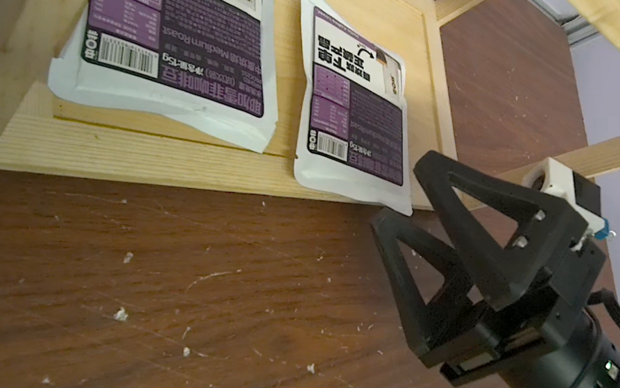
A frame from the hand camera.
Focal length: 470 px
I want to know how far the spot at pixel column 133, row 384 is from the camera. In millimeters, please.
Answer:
233
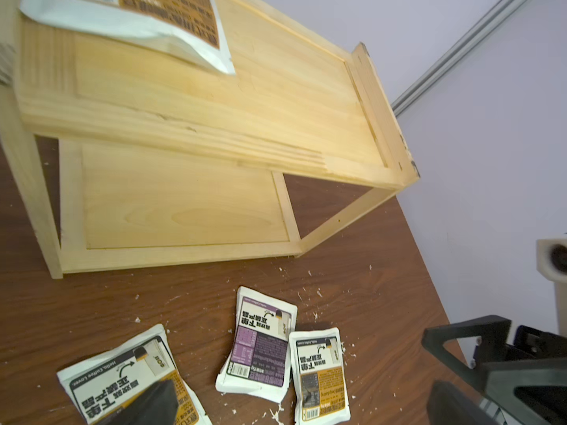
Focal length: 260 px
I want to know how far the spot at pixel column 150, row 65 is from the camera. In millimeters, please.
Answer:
165
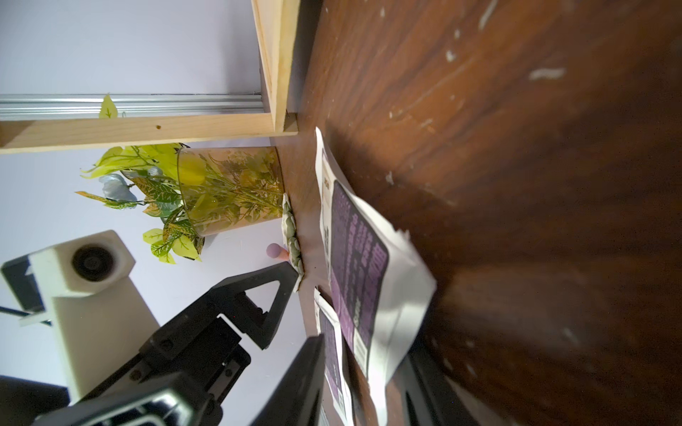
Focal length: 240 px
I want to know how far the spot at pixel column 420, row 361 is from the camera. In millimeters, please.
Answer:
76
